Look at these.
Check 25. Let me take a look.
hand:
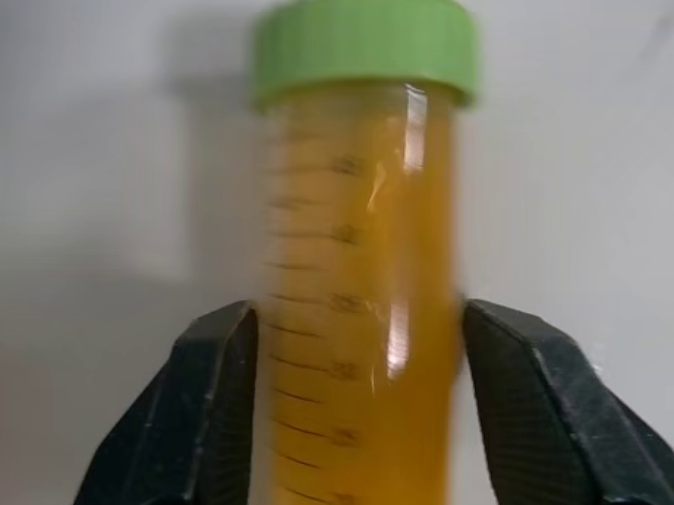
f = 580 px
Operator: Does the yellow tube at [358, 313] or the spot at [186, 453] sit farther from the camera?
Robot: the yellow tube at [358, 313]
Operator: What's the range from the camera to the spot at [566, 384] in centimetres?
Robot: 7.1 centimeters
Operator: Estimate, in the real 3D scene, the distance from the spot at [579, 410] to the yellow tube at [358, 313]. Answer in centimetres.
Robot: 3.4 centimeters
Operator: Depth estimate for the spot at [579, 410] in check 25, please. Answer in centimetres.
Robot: 6.8 centimeters
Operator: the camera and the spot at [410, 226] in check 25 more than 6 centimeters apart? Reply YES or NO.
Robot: YES
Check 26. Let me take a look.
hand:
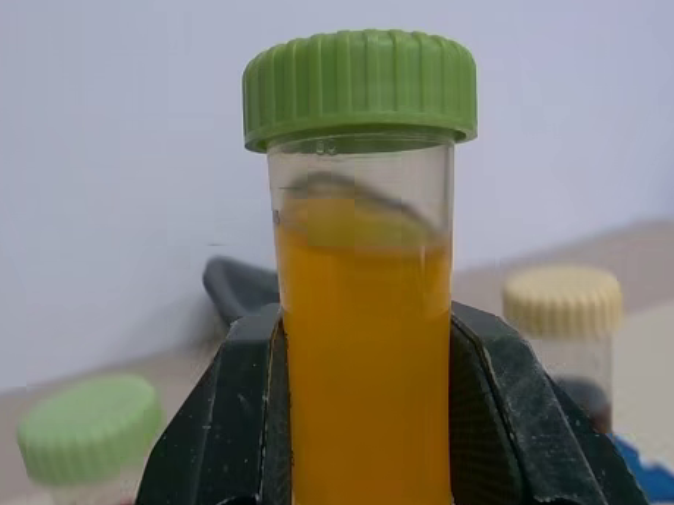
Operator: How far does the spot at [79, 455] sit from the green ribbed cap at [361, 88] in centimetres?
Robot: 11.7 centimeters
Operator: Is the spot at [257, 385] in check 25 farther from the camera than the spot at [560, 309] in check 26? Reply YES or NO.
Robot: NO
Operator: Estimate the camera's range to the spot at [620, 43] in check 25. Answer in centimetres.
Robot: 10.8 centimeters
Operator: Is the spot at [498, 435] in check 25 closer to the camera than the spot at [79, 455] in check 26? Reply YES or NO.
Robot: YES
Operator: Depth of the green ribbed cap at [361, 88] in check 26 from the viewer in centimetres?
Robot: 6.8 centimeters
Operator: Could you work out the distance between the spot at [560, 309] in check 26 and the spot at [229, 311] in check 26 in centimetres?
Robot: 31.2 centimeters
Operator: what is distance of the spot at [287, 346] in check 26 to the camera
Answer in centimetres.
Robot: 8.3 centimeters
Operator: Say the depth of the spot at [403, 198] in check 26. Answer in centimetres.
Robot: 7.4 centimeters
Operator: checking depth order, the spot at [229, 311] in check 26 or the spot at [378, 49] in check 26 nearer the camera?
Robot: the spot at [378, 49] in check 26
